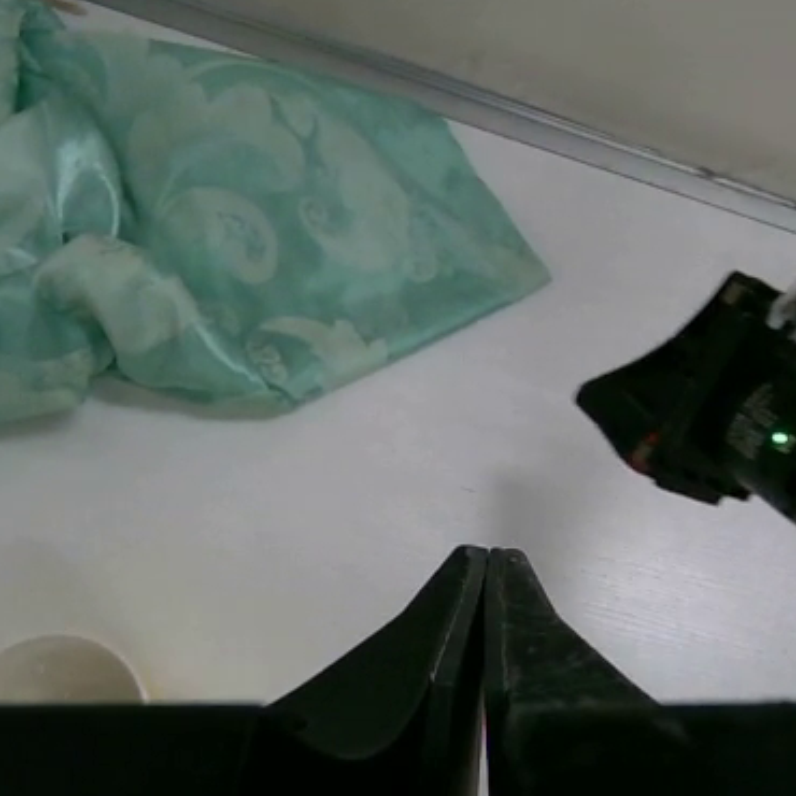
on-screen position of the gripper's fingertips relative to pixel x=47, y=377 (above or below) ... below
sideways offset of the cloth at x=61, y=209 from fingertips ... left: 25.2 cm
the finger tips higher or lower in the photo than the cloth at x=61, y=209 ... lower
